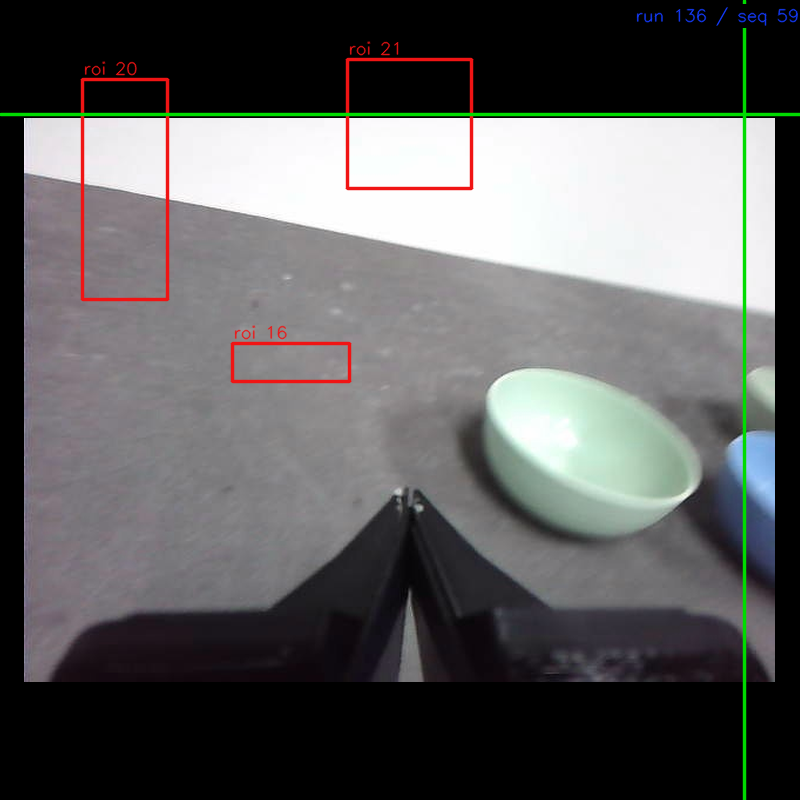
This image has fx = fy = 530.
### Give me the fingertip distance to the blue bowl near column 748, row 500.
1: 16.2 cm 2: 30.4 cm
2

